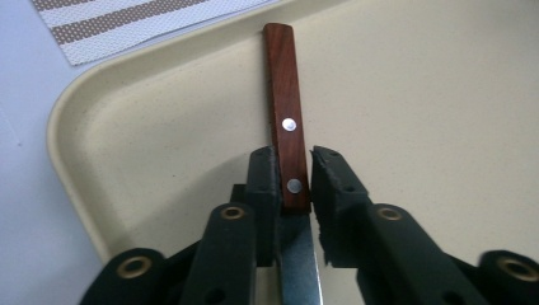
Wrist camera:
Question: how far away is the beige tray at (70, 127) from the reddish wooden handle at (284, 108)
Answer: 8cm.

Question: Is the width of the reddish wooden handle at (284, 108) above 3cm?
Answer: No.

